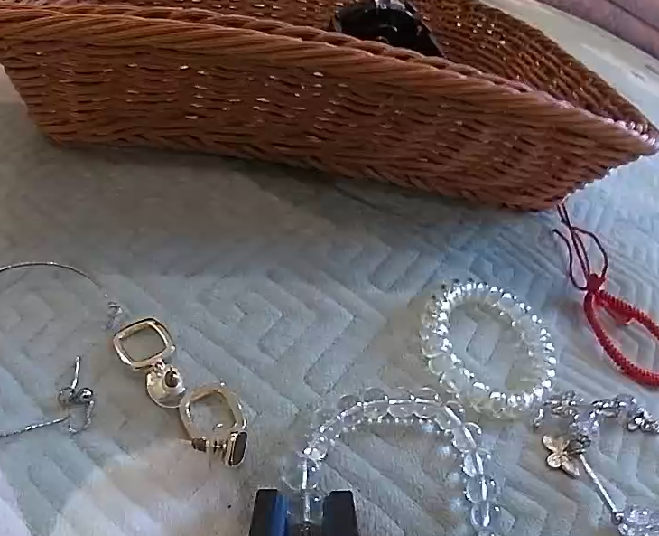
Query: For this image, determine the depth of pixel (225, 312). Use cm.
Result: 15.7 cm
Query: Tell me which of pixel (634, 30) and pixel (372, 317) is more distant from the lens.
Result: pixel (634, 30)
Query: How far is pixel (450, 387) from me, looking through this camera? Use cm.
Result: 15.4 cm
